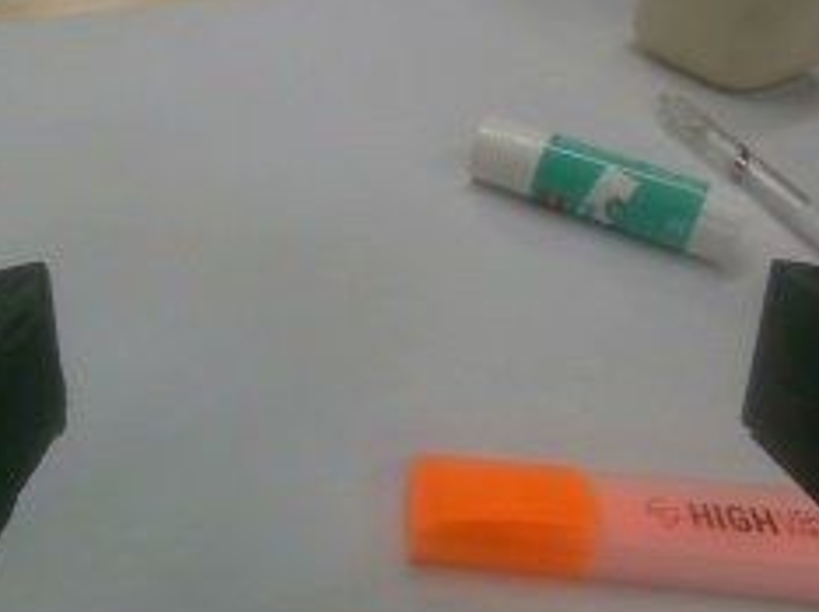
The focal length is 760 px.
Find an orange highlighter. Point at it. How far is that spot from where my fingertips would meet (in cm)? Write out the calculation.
Where the fingertips would meet: pixel (394, 295), depth ≈ 11.4 cm
Orange highlighter: pixel (516, 515), depth ≈ 16.9 cm
Ahead = object depth − fingertip depth = 16.9 − 11.4 = 5.5 cm
Right of the fingertips ≈ 3.2 cm
Down from the fingertips ≈ 5.3 cm
Distance = √(ahead² + right² + down²) = √(5.5² + 3.2² + 5.3²) = 8.3 cm
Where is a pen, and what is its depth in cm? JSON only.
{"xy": [722, 148], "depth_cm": 31.6}
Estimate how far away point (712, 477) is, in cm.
19.7
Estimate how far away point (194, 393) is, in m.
0.210
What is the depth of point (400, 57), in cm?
38.7
